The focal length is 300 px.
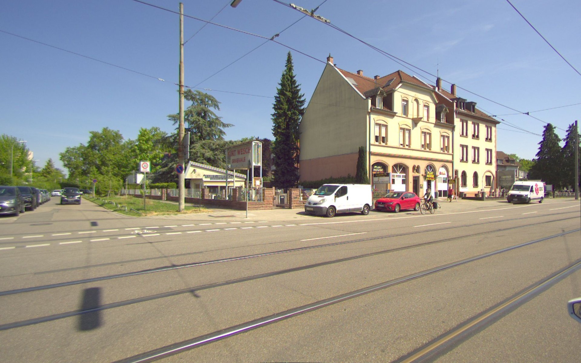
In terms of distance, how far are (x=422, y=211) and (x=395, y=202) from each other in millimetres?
1900

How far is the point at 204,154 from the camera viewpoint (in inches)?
2538

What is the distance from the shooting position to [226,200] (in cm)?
2143

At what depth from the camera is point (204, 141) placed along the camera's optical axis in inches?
2720

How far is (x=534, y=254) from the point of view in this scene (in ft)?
21.9

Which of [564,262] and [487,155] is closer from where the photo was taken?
[564,262]

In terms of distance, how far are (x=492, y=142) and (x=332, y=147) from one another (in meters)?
28.6

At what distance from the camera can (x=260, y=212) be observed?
17.4 meters

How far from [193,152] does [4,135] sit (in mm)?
39453

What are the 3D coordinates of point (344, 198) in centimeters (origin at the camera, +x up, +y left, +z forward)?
(-88, -322, 1838)

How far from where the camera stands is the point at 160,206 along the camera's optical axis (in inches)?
787

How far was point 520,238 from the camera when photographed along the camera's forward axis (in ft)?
29.0

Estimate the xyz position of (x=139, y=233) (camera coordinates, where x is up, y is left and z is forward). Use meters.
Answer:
(-1.52, 4.84, 9.42)

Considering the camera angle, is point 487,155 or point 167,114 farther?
point 167,114

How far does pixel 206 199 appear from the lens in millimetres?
24654

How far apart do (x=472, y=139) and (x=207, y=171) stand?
121 ft

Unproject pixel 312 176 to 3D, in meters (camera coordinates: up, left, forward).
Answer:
(0.88, -2.56, 37.96)

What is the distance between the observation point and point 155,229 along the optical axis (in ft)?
34.6

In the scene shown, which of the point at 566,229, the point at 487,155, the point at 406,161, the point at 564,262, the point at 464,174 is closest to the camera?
the point at 564,262

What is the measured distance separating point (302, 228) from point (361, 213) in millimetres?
9133

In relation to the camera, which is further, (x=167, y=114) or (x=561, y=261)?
(x=167, y=114)

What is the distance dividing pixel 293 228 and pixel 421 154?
2950cm

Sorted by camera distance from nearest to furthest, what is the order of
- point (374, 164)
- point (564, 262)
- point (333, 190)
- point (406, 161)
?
point (564, 262), point (333, 190), point (374, 164), point (406, 161)
